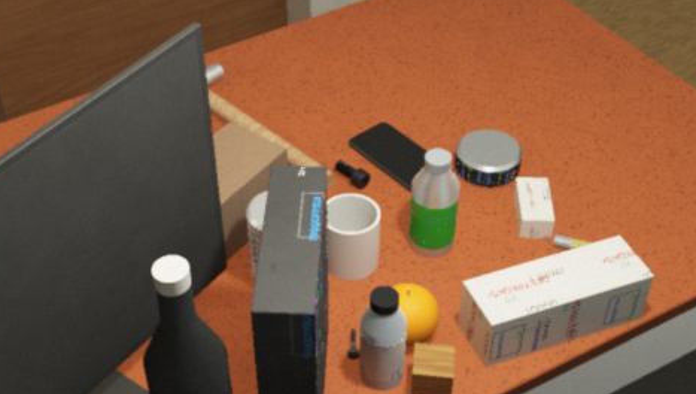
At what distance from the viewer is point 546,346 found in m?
1.15

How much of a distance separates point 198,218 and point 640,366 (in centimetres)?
62.2

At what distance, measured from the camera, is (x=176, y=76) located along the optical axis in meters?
0.93

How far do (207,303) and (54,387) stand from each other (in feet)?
0.90

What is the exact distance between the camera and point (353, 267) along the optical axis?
47.74 inches

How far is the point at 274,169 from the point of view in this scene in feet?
3.29

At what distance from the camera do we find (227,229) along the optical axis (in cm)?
121.7

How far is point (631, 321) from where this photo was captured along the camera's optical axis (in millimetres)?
1182

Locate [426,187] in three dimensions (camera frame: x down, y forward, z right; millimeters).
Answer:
(-11, 1190, 90)

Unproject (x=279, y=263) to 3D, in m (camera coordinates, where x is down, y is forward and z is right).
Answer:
(0.059, 0.909, -0.061)

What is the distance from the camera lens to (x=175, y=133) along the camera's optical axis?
0.96 m

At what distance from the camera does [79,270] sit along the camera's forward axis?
3.010 feet

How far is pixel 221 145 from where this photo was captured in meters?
1.26

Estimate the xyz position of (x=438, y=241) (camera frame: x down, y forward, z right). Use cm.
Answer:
(5.3, 123.5, 10.8)
